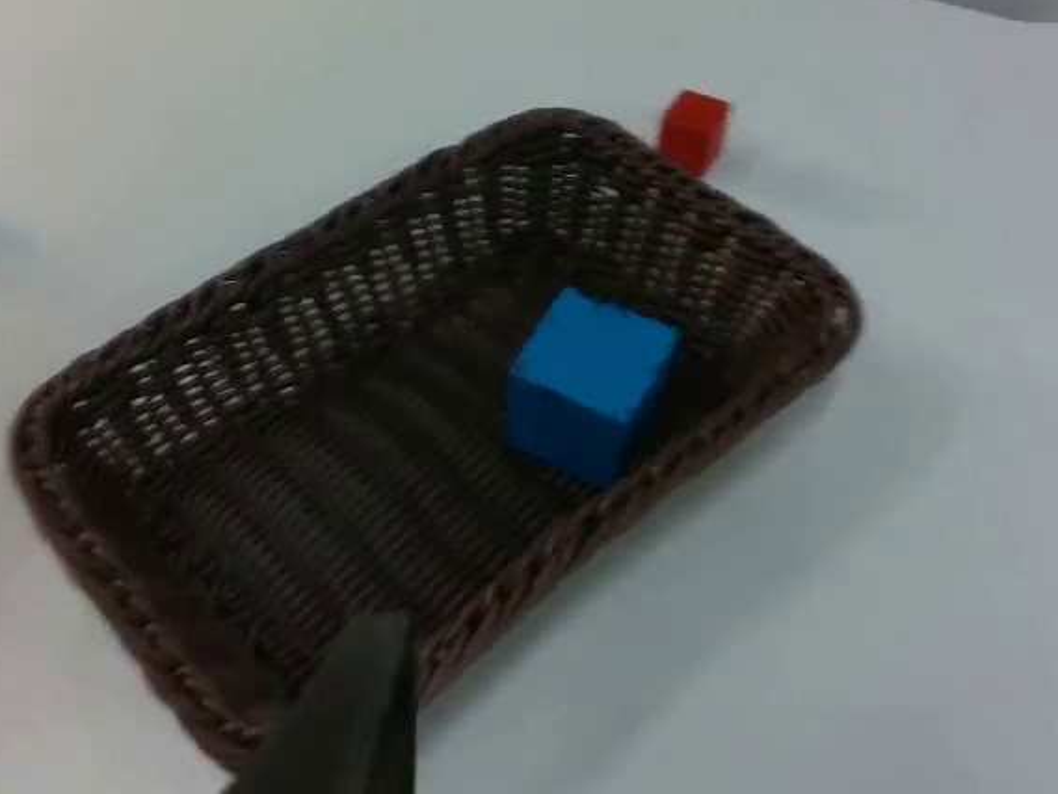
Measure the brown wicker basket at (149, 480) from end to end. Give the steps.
Physical size ≈ 29.8 cm
Endpoints: (115, 626), (724, 195)
Size in pixels = √((724 − 115)² + (626 − 195)²) = 746 px
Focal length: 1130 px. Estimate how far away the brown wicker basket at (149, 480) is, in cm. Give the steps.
Depth = focal length × physical size ÷ size in pixels = 1130 × 29.8 ÷ 746 = 45.1 cm
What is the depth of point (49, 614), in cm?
44.7
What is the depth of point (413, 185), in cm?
49.5
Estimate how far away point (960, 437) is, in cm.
48.2
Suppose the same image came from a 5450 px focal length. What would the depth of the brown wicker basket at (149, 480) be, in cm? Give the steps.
Depth = focal length × physical size ÷ size in pixels = 5450 × 29.8 ÷ 746 = 217.7 cm
